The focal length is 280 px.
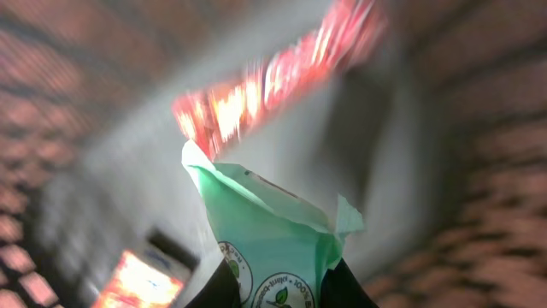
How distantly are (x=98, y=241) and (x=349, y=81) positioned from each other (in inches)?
10.50

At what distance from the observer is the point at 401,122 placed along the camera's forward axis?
0.23 metres

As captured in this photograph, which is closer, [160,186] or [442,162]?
[442,162]

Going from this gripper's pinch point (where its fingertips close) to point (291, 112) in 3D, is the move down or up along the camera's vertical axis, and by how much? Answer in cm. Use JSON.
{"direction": "up", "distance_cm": 6.9}

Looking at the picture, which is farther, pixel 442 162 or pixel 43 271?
pixel 43 271

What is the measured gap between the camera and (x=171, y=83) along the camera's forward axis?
236 millimetres

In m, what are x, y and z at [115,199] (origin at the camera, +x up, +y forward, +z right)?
(-0.041, 0.252, -0.146)

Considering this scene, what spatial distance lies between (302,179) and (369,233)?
0.07 meters

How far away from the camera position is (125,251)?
25.3 centimetres

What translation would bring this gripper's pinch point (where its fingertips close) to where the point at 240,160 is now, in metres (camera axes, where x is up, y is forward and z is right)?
(0.029, 0.141, -0.029)

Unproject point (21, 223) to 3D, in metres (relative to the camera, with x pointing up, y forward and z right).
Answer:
(-0.063, 0.251, -0.232)

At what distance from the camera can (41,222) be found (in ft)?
0.84

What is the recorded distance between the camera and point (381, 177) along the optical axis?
23.2 cm

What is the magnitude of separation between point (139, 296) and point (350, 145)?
0.699ft

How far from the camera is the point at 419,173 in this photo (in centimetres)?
22.8

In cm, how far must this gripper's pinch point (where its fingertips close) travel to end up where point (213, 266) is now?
17.2

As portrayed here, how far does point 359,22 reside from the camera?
0.723ft

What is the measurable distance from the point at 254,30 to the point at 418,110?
5.82 inches

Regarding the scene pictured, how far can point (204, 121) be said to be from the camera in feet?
0.78

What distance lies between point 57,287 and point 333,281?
0.30 meters

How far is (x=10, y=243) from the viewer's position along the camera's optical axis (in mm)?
241

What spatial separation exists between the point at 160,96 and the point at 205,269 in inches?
6.16

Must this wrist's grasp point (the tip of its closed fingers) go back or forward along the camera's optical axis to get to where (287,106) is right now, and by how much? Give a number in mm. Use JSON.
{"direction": "forward", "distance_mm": 136}

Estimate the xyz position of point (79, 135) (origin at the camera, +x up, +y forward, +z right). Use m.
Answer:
(0.017, 0.239, -0.170)

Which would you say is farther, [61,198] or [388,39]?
[61,198]
